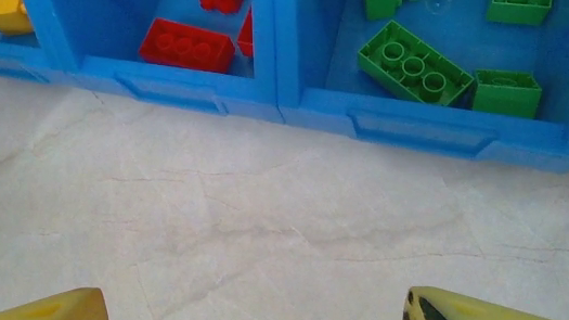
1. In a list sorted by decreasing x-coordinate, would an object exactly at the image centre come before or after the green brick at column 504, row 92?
after
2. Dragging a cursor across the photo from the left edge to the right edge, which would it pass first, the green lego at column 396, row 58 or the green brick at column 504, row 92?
the green lego
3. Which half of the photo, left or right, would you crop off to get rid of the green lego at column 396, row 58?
right
